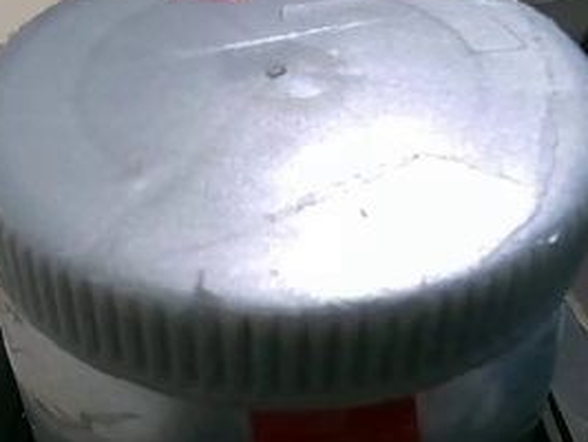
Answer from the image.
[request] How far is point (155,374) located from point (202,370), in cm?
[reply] 0.4
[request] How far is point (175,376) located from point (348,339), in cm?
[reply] 1.3
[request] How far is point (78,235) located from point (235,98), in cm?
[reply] 2.1
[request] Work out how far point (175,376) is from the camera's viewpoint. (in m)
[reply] 0.064
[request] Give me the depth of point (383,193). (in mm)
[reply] 68
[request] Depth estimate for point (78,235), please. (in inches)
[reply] 2.5
